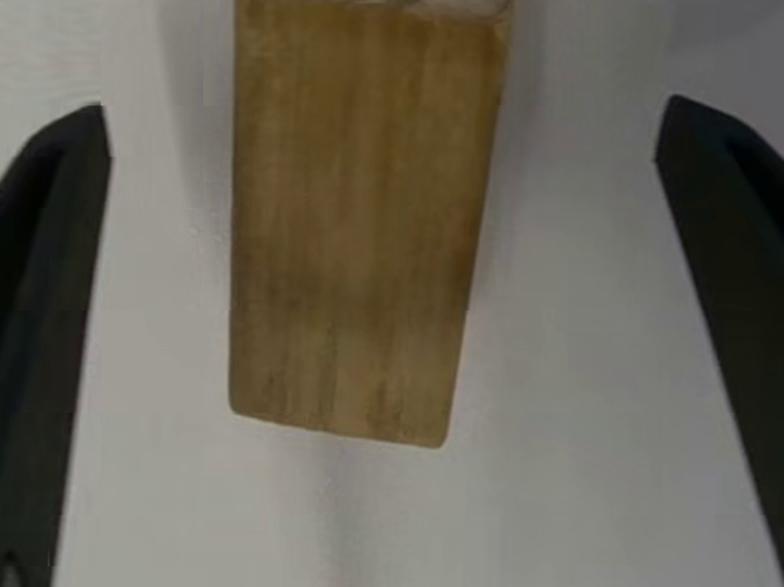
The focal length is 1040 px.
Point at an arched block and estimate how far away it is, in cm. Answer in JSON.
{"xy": [368, 187], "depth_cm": 11.0}
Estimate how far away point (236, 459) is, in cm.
18.3
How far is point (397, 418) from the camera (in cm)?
12.5
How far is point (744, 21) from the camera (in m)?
0.127
